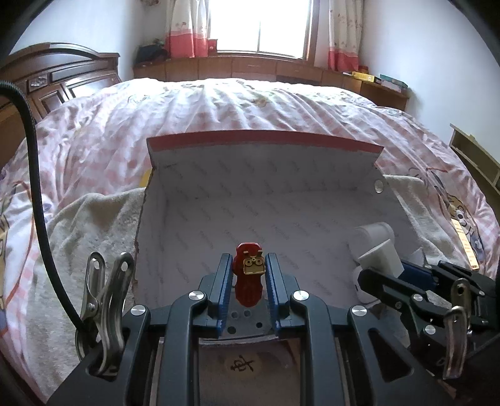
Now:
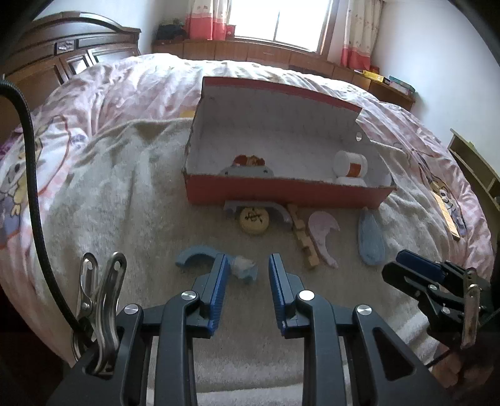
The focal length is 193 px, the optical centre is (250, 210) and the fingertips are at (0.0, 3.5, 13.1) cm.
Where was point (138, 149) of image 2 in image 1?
[94, 245]
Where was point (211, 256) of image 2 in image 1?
out of view
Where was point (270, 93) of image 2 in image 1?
[252, 146]
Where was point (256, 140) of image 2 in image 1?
[239, 218]
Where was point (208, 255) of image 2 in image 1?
out of view
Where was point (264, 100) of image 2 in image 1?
[245, 156]
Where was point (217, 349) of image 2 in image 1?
out of view
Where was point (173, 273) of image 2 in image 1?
out of view
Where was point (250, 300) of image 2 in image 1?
out of view
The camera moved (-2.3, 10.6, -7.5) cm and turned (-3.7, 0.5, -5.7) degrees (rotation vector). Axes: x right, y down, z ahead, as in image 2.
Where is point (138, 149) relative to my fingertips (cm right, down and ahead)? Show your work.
In image 1: (94, 245)
Lens distortion: too large to triangulate
Depth: about 24.8 cm
Right of the camera: about -17.0 cm
Down from the camera: about -9.3 cm
From the fingertips = (right, down, depth) - fingertips = (-17.0, -9.3, 24.8) - (0.0, 3.5, 13.1) = (-17.0, -12.8, 11.7) cm
Is that point where the fingertips would close? no
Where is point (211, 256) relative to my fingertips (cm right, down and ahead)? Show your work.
In image 1: out of view, so can't triangulate
Depth: about 16.2 cm
Right of the camera: about -3.4 cm
Down from the camera: about 4.0 cm
From the fingertips = (right, down, depth) - fingertips = (-3.4, 4.0, 16.2) - (0.0, 3.5, 13.1) = (-3.4, 0.5, 3.1) cm
Is that point where the fingertips would close? no
